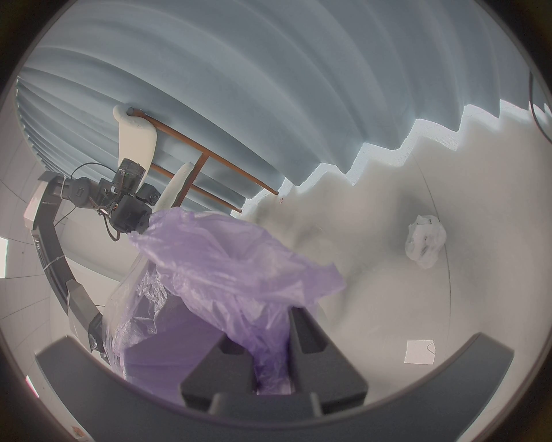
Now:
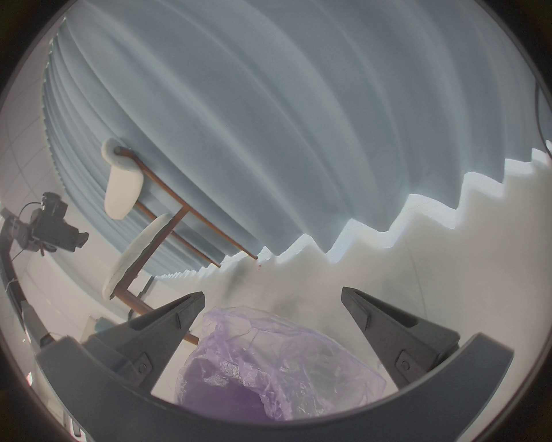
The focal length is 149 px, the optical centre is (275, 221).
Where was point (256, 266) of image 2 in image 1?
[278, 201]
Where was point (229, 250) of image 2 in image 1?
[249, 192]
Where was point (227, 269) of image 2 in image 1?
[248, 212]
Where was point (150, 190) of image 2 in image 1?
[163, 148]
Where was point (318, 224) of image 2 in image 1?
[337, 145]
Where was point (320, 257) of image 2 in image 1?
[339, 180]
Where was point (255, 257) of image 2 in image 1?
[276, 193]
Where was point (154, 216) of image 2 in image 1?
[171, 172]
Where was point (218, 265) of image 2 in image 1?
[239, 210]
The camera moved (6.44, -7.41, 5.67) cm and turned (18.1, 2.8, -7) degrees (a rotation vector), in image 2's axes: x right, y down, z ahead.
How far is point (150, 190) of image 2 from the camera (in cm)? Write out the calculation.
Same point in image 1: (163, 148)
Lens distortion: too large to triangulate
Depth ≈ 57.3 cm
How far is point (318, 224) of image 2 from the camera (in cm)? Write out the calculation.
Same point in image 1: (337, 145)
Lens distortion: too large to triangulate
Depth ≈ 38.4 cm
